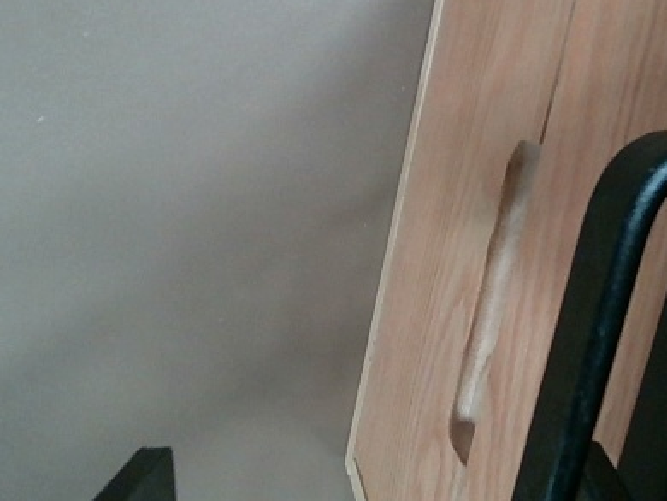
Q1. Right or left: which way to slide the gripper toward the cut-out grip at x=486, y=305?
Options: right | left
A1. right

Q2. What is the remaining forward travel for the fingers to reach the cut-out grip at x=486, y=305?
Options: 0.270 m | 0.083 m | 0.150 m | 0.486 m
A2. 0.083 m

